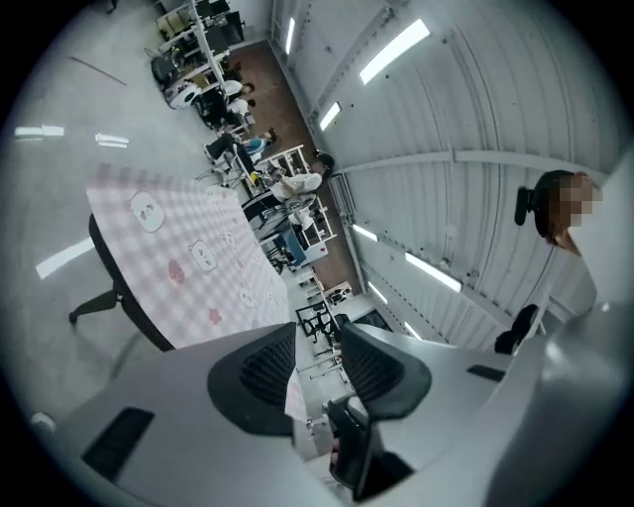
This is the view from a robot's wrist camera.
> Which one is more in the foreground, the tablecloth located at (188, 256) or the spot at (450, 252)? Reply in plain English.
When the tablecloth located at (188, 256) and the spot at (450, 252) are compared by distance to the camera, the closer is the tablecloth located at (188, 256).
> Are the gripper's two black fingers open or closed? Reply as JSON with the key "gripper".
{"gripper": "open"}
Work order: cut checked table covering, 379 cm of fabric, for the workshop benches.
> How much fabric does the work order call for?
379 cm
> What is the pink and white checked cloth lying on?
On a table
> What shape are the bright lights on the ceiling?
Long, straight strips
